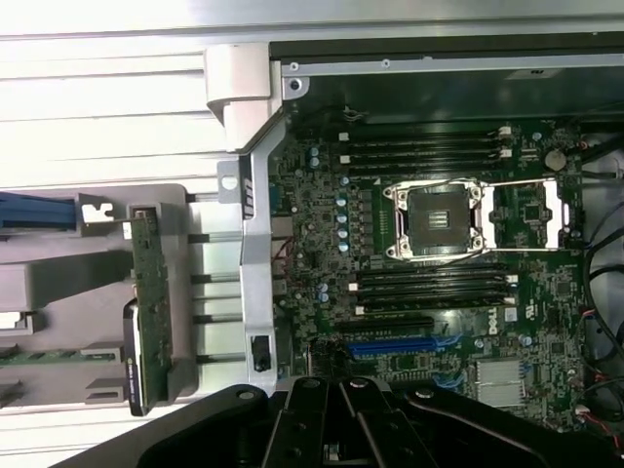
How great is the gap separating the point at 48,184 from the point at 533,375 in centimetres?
50.7

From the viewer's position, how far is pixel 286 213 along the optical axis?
0.349 metres

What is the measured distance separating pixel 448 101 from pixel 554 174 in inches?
5.81

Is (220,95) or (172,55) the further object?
(172,55)

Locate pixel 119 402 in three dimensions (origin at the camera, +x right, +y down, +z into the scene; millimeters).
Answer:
(-176, 150, 348)

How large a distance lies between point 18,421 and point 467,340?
17.56 inches

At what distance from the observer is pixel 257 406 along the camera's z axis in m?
0.098

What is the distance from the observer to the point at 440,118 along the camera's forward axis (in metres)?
0.347

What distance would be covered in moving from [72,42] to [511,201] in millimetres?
447

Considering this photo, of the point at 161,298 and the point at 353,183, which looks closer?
the point at 161,298

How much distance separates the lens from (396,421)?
8.6 cm

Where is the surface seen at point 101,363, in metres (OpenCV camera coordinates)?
(-0.188, 0.112, 0.343)

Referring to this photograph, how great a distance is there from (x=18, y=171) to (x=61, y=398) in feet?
0.737

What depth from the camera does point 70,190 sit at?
0.363m

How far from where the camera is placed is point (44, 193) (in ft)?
1.188

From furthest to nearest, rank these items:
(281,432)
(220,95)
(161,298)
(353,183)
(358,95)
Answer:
1. (353,183)
2. (161,298)
3. (358,95)
4. (220,95)
5. (281,432)

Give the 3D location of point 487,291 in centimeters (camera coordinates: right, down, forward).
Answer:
(16.6, 4.9, 35.8)

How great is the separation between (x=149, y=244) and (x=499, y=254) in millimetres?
315

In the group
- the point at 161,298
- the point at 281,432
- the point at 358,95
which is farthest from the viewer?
the point at 161,298

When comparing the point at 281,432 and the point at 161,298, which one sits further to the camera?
the point at 161,298

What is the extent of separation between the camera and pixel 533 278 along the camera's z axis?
1.195 feet

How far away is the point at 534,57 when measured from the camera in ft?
0.687

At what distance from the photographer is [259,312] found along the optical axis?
0.685 feet
